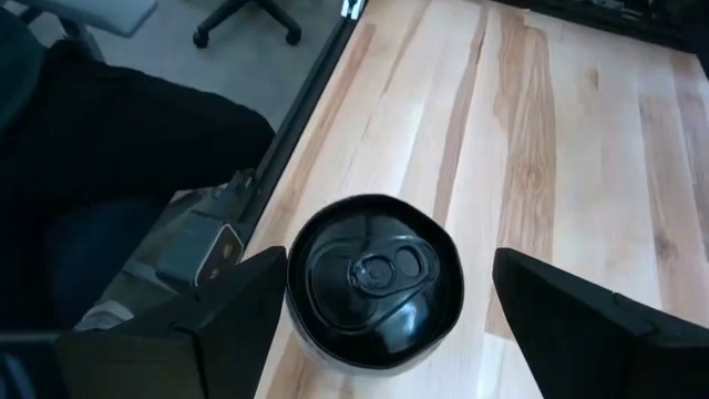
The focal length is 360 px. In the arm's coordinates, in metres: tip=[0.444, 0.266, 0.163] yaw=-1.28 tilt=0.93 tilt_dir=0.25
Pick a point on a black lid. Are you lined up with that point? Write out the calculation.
Black lid: at (374, 280)
Going straight down, the gripper lands at: (391, 266)
Gap right in the picture ≈ -0.006 m
Gap up in the picture ≈ -0.005 m
Picture right, in the arm's axes = (cos(yaw), sin(yaw)) = (cos(-1.28), sin(-1.28)) = (0.287, -0.958)
Picture up, in the arm's axes = (-sin(yaw), cos(yaw)) = (0.958, 0.287)
Move = gap right × picture right + gap up × picture up = -0.006 × (0.287, -0.958) + (-0.005) × (0.958, 0.287) = (-0.007, 0.004) m
Target = tip + move = (0.444, 0.266) + (-0.007, 0.004) = (0.437, 0.270) m
Length of the move = √((-0.007)² + 0.004²) = 0.008 m
Lined up (within 0.02 m)? 0.008 < 0.02, so yes
